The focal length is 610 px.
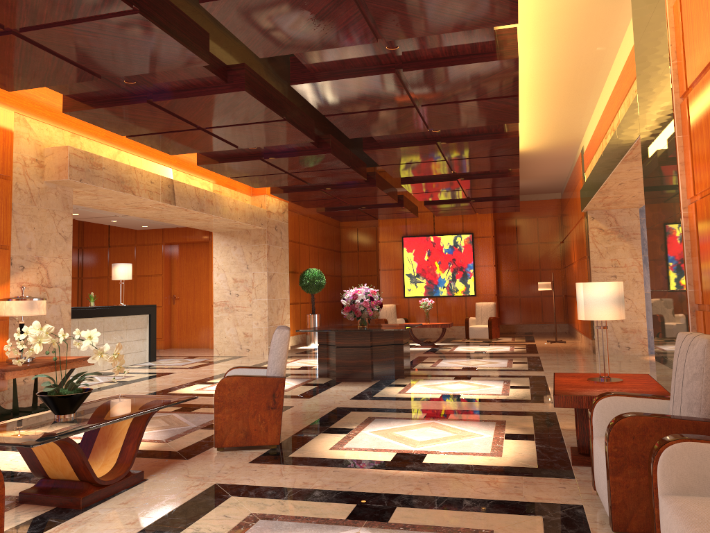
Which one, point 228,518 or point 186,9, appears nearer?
point 228,518

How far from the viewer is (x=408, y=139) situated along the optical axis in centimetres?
858

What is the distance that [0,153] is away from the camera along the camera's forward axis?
6.98m

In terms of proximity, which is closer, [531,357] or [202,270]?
[531,357]

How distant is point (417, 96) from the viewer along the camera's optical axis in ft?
21.1

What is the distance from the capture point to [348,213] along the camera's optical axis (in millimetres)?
15374

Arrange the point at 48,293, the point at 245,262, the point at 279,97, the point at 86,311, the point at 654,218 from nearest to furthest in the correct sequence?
1. the point at 654,218
2. the point at 279,97
3. the point at 48,293
4. the point at 86,311
5. the point at 245,262

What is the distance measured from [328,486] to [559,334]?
1448 cm

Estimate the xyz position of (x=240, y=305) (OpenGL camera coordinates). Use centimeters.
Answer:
(-251, -139, -1350)

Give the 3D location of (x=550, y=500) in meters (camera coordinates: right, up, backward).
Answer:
(1.14, -1.50, -3.58)

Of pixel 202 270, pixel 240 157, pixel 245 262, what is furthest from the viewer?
pixel 202 270

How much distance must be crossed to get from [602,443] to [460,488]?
0.93 meters

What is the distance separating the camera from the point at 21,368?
6048mm

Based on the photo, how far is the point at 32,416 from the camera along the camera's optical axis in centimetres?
398

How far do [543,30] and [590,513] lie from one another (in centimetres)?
542

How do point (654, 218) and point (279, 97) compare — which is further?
point (279, 97)

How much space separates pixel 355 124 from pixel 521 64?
243cm

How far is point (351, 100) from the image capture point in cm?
654

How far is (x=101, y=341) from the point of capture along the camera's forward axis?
10978 millimetres

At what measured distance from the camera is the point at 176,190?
32.8 ft

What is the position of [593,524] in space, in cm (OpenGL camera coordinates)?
(124, -147, -319)

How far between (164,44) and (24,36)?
1.07m

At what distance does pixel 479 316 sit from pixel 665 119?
38.1ft
